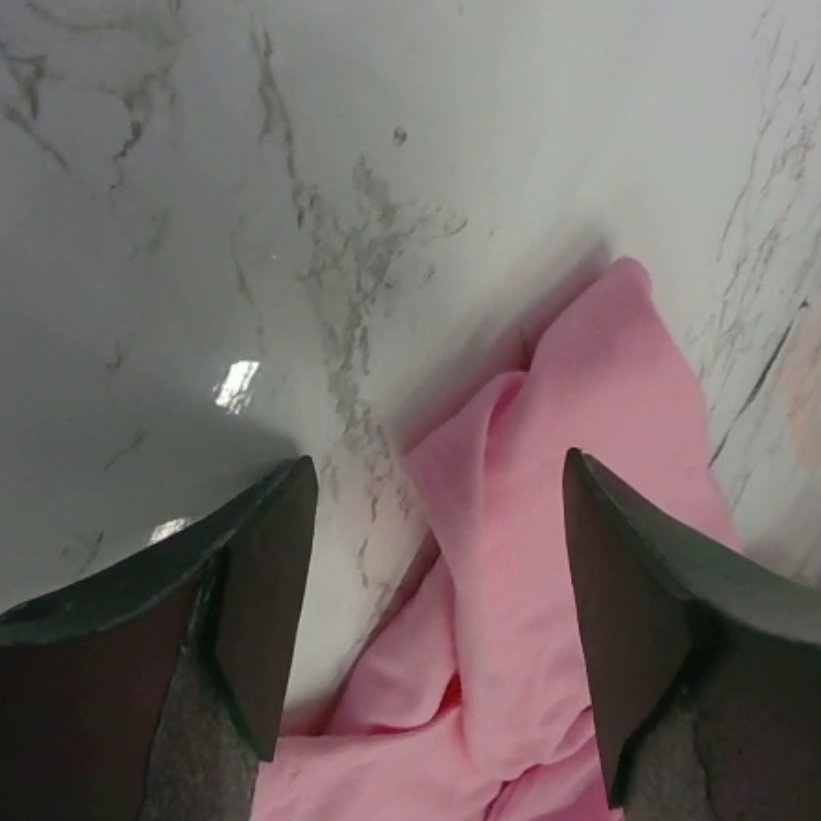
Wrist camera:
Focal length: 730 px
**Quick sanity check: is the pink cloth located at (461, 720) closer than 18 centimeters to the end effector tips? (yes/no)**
yes

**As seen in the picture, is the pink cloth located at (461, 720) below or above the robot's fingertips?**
below

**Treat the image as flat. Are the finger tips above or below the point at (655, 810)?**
above

